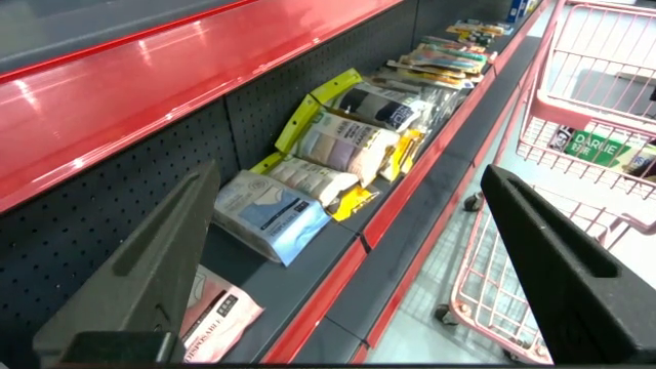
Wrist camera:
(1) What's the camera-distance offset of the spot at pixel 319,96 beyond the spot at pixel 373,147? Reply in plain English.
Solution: Around 11 cm, I think.
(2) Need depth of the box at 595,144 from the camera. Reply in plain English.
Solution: 50 cm from the camera.
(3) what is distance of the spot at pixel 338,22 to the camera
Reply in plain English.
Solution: Roughly 23 cm from the viewpoint.
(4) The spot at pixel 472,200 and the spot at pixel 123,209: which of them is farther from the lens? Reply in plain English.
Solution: That would be the spot at pixel 472,200.
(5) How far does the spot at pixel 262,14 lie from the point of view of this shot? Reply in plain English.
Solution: Depth: 18 cm.
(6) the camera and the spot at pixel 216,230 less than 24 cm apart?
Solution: no
